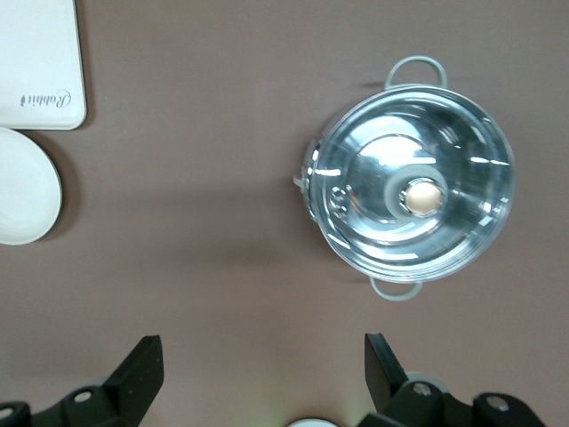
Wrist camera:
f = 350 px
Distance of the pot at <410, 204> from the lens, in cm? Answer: about 37.4 centimeters
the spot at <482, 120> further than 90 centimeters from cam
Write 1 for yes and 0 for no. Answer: 0
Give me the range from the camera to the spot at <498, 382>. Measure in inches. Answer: about 23.7 inches
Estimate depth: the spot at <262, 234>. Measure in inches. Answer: about 22.7 inches
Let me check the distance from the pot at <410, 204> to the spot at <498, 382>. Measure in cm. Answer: about 45.4 centimeters
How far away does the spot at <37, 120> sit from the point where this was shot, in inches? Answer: about 21.9 inches
